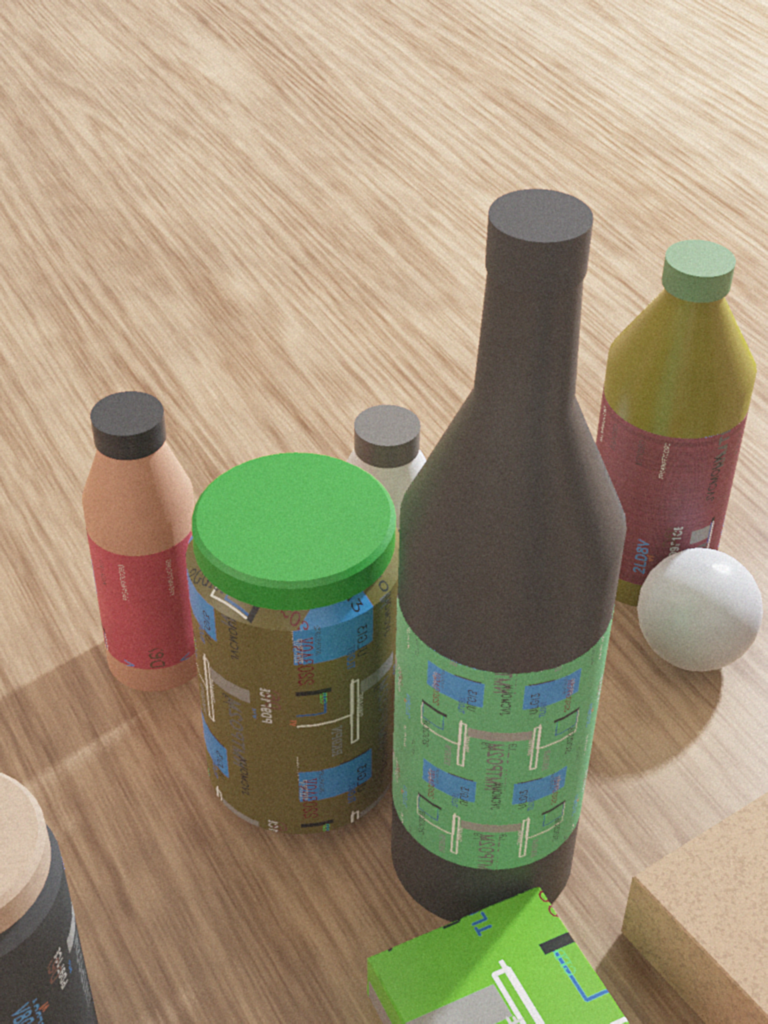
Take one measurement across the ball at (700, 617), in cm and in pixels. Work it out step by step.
Real span ≈ 5.5 cm
Edge pixels: (700, 549), (700, 670)
Apparent span = 670 - 549 = 121 px
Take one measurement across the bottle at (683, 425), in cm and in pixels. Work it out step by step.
Real span ≈ 6.5 cm
Edge pixels: (600, 409), (742, 437)
Apparent span = √((742 - 600)² + (437 - 409)²) = 145 px
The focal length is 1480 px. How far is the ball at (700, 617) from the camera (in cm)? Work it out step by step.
Distance from the camera = focal length · real span / apparent span = 1480 · 5.5 / 121 = 67.3 cm
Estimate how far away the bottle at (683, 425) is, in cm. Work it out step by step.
Distance from the camera = focal length · real span / apparent span = 1480 · 6.5 / 145 = 66.3 cm
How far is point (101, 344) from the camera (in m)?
0.891
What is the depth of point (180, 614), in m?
0.659
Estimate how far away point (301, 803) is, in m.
0.604
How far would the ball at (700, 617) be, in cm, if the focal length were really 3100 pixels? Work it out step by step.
Distance from the camera = focal length · real span / apparent span = 3100 · 5.5 / 121 = 140.9 cm
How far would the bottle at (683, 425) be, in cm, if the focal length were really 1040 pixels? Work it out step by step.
Distance from the camera = focal length · real span / apparent span = 1040 · 6.5 / 145 = 46.6 cm
